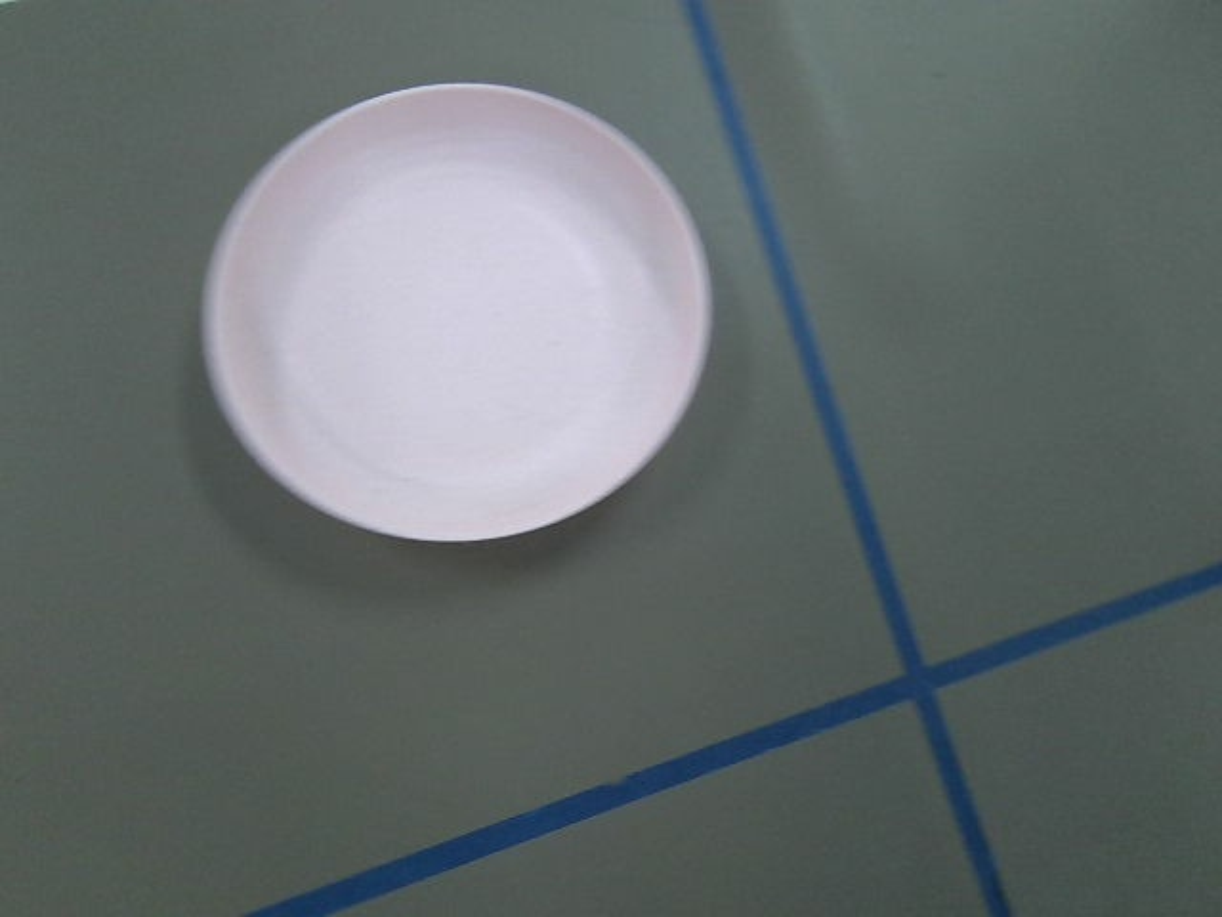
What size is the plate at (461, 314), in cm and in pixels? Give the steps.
True size ≈ 20.2 cm
Opposite edges: (205, 312), (709, 312)
Size in pixels = 709 - 205 = 504 px
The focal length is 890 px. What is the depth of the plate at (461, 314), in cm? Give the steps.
Depth = focal length * true size / size in pixels = 890 * 20.2 / 504 = 35.7 cm
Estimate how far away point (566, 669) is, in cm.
35.5
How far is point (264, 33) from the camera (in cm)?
39.8
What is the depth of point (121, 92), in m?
0.38
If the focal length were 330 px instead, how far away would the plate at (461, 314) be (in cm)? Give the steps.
Depth = focal length * true size / size in pixels = 330 * 20.2 / 504 = 13.2 cm
